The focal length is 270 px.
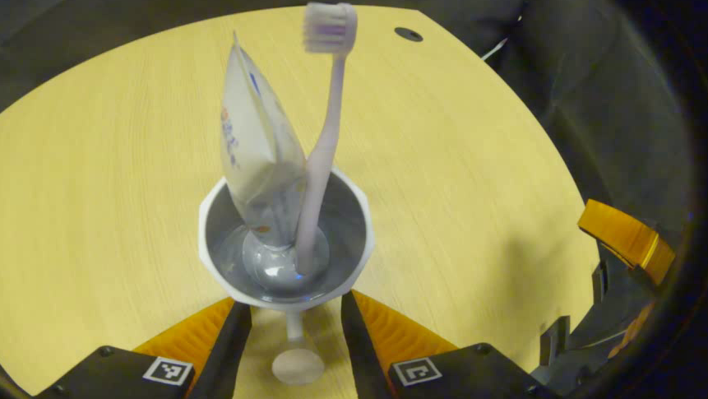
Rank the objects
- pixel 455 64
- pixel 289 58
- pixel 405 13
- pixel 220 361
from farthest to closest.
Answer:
pixel 405 13 > pixel 455 64 > pixel 289 58 > pixel 220 361

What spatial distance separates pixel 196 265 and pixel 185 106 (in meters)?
0.203

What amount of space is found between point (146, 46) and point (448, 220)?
54.9 centimetres

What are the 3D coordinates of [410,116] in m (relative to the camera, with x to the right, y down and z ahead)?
(0.072, -0.112, 0.297)

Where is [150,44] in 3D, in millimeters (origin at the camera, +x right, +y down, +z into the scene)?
(-339, -316, 270)

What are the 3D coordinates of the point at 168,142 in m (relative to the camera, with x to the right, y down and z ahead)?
(-0.187, -0.066, 0.212)

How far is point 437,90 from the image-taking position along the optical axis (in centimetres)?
33.3

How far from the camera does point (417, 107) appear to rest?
12.08 inches

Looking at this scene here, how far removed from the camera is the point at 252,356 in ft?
0.536

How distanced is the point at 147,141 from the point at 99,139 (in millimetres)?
82

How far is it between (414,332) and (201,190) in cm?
20.9

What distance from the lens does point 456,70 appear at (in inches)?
14.80

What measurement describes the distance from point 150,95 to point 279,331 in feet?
1.102

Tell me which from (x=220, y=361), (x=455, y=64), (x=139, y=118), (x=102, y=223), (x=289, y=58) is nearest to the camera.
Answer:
(x=220, y=361)

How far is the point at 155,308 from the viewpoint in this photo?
0.154 m

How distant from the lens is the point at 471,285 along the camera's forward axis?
233mm

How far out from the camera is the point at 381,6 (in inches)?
17.71

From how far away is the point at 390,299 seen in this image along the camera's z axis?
21.1 centimetres

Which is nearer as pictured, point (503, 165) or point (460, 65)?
point (503, 165)

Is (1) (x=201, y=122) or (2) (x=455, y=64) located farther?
(2) (x=455, y=64)

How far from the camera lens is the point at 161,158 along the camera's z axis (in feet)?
0.668

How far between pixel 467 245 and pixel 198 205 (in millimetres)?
262
